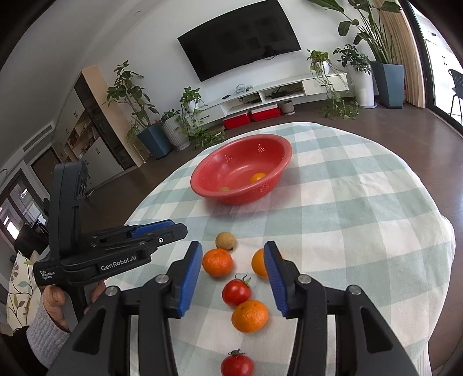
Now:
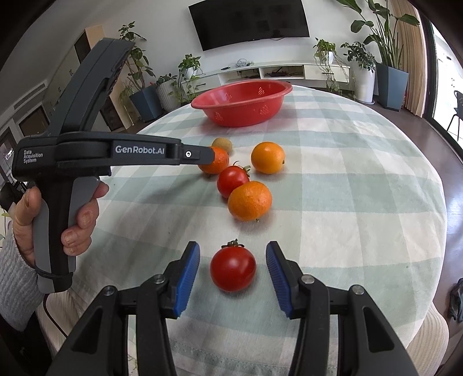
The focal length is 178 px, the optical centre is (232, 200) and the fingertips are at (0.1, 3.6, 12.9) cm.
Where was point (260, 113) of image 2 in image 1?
[261, 191]
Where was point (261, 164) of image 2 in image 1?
[261, 273]
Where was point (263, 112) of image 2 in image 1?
[264, 189]
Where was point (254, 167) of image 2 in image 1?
[256, 272]
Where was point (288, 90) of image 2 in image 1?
[287, 159]
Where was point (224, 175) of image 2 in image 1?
[228, 288]
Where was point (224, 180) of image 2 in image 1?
[229, 294]
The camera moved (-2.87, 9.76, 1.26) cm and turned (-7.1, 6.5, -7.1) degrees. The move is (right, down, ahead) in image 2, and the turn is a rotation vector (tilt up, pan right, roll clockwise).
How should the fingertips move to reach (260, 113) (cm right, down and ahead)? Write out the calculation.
In image 1: (261, 191)
Lens distortion: too large to triangulate
Estimated depth ~ 26.4 cm
Right of the camera ~ 4.7 cm
Down from the camera ~ -14.3 cm
From the fingertips = (right, down, depth) - fingertips = (4.7, -14.3, 26.4) - (0.1, 3.6, 12.9) = (4.6, -17.9, 13.5) cm
Between the fingers? no
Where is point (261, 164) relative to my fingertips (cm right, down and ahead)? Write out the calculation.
In image 1: (261, 273)
Lens distortion: too large to triangulate
Estimated depth ~ 18.3 cm
Right of the camera ~ 3.1 cm
Down from the camera ~ -3.9 cm
From the fingertips = (right, down, depth) - fingertips = (3.1, -3.9, 18.3) - (0.1, 3.6, 12.9) = (3.0, -7.5, 5.4) cm
Between the fingers? no
